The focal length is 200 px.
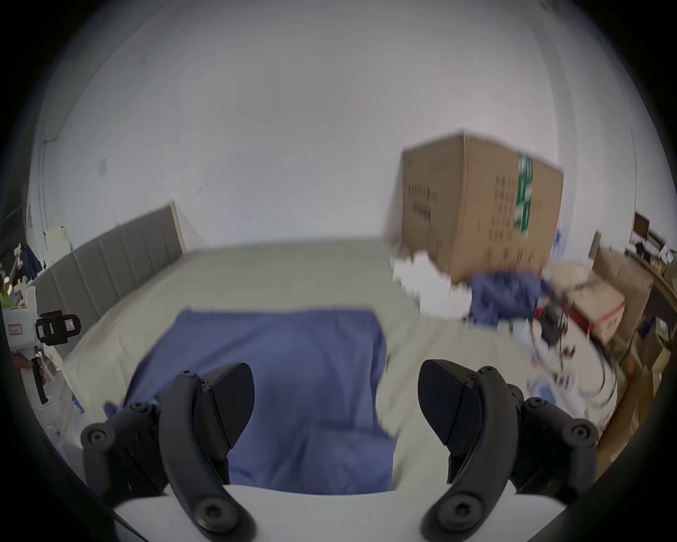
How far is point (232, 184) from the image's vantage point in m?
1.023

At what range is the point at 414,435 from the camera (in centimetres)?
24.2

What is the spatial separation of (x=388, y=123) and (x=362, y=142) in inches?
7.07

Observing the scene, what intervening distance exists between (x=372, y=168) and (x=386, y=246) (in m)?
0.433

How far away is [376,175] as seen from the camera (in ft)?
3.253

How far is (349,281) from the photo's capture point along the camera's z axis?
695mm

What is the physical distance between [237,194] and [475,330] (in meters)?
1.303

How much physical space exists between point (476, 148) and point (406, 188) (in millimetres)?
548

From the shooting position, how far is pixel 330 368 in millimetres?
377

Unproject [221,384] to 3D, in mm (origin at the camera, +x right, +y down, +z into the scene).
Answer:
(-52, 50, 70)

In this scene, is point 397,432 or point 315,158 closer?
point 397,432

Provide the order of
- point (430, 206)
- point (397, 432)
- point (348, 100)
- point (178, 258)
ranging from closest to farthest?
1. point (397, 432)
2. point (430, 206)
3. point (348, 100)
4. point (178, 258)

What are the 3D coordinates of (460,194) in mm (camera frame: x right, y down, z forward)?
(335, -212, 459)

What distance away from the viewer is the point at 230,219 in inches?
44.24

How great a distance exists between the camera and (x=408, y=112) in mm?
809

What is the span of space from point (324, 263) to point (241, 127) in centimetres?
93.2

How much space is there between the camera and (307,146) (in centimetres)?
92.9

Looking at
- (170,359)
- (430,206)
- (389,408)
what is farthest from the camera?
(430,206)

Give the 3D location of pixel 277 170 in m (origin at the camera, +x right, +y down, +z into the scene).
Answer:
(-0.338, -0.560, 0.992)

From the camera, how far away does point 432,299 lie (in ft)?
1.708

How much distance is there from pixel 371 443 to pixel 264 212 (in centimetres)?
117.3

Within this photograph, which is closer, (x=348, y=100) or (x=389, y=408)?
(x=389, y=408)
